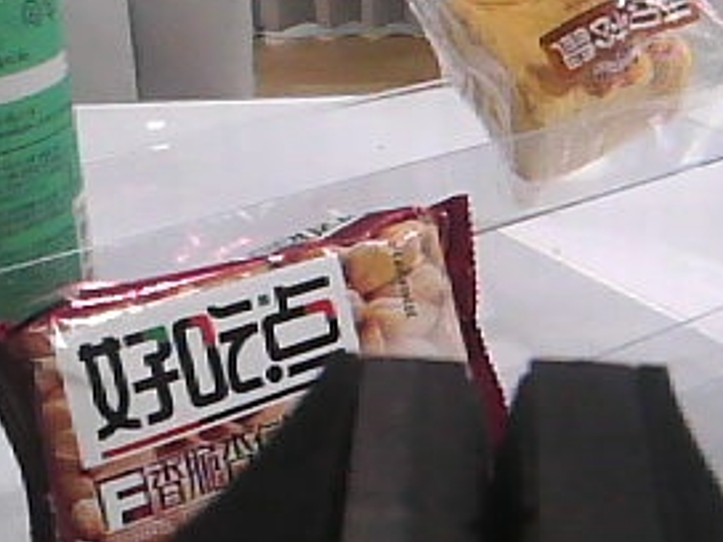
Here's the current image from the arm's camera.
[request] Give me the depth of the spot at (344, 338).
[A] 0.630 m
[B] 0.367 m
[C] 1.081 m
[reply] B
[request] Work out how far the spot at (317, 216) is from the camera's viewpoint.
[A] 0.392 m
[B] 0.642 m
[reply] A
[request] How far is the spot at (344, 338) away from the spot at (200, 370)?
[A] 0.042 m
[B] 0.175 m
[C] 0.086 m
[D] 0.359 m
[reply] A
[request] Taking depth into account, what's the distance between the spot at (317, 426) and the spot at (439, 243)?
[A] 0.284 m
[B] 0.202 m
[C] 0.144 m
[D] 0.102 m
[reply] A
[request] From the camera, how far is the spot at (200, 370)?
[A] 0.244 m
[B] 0.348 m
[reply] B
